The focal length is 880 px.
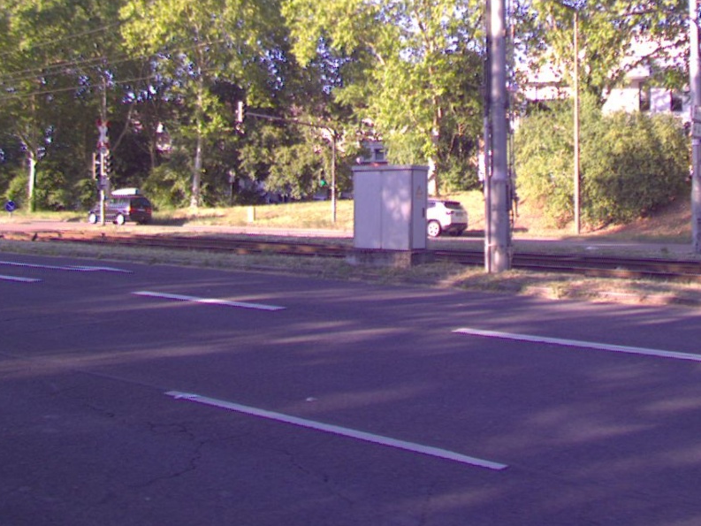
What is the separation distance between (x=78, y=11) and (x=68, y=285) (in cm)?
5002

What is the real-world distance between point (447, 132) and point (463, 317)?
1720 inches

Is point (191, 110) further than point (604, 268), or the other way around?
point (191, 110)

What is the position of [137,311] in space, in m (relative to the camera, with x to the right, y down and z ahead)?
(-2.84, 0.61, 12.31)

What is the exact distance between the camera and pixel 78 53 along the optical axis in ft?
201

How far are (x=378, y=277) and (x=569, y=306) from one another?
13.0 ft

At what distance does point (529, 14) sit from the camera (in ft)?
153

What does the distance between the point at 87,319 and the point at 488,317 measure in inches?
199

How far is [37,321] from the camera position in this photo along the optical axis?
11495 millimetres

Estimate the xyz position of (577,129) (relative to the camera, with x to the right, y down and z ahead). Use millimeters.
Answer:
(10013, -5642, 37680)

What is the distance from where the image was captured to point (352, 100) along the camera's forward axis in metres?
55.5

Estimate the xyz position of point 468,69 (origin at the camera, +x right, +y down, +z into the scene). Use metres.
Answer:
(7.00, -11.16, 51.28)

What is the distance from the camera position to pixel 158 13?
190 feet

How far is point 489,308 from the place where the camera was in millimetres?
12369

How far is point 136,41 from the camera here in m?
56.9

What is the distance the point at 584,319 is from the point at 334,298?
4254mm

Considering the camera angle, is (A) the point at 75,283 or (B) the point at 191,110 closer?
(A) the point at 75,283

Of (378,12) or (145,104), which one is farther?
(145,104)

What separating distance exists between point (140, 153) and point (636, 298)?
241ft

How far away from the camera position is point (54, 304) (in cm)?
1316

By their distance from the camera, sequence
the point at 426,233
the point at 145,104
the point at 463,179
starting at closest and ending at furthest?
the point at 426,233 < the point at 463,179 < the point at 145,104

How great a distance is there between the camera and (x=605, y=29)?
123ft

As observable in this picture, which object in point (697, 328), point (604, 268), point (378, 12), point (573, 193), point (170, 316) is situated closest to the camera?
point (697, 328)
